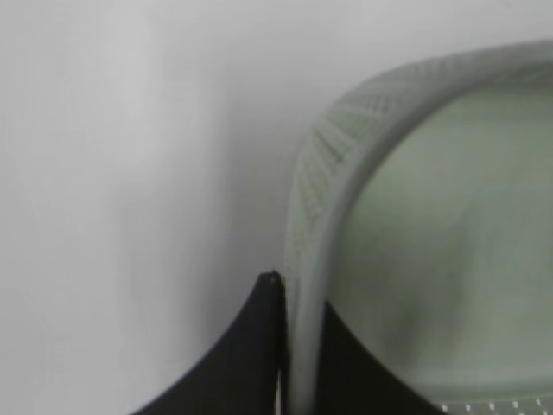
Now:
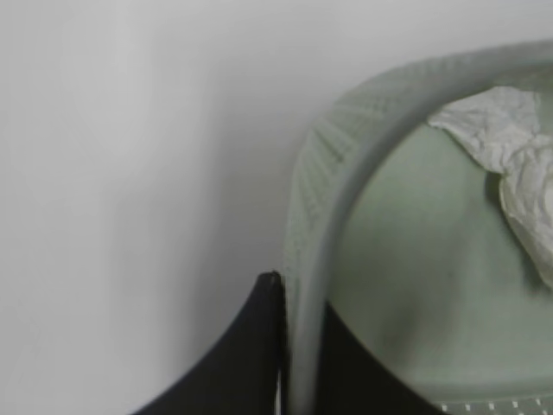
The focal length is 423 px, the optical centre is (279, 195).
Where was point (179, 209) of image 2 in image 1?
[152, 214]
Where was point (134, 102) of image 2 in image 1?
[99, 110]
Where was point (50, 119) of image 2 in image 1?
[17, 132]
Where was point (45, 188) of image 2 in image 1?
[17, 201]
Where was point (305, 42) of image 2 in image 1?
[266, 39]
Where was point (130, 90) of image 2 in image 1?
[95, 98]
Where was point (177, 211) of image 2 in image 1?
[151, 216]
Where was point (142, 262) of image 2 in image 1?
[119, 269]
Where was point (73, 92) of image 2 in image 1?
[37, 104]
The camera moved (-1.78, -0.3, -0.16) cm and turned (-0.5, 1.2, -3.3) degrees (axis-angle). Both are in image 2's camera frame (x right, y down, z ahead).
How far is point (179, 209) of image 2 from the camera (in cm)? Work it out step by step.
In image 1: (152, 214)
Lens distortion: small
Corrected for the turn = (152, 214) rotated by (0.5, -1.2, 3.3) degrees = (142, 203)
Shift in x = 142 - 179 = -37 px
Pixels from centre = 142 - 279 = -137 px
Depth = (focal length * move right - pixels from centre * move ahead) / shift = (423 * (-1.78) - (-137) * (-0.16)) / (-37) = (-752.94 - 21.92) / (-37) = -774.86 / (-37) = 20.9 cm
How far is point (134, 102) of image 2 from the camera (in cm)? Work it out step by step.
In image 1: (99, 110)
Lens distortion: small
Corrected for the turn = (99, 110) rotated by (0.5, -1.2, 3.3) degrees = (93, 95)
Shift in x = 93 - 134 = -41 px
Pixels from centre = 93 - 279 = -186 px
Depth = (focal length * move right - pixels from centre * move ahead) / shift = (423 * (-1.78) - (-186) * (-0.16)) / (-41) = (-752.94 - 29.76) / (-41) = -782.7 / (-41) = 19.1 cm
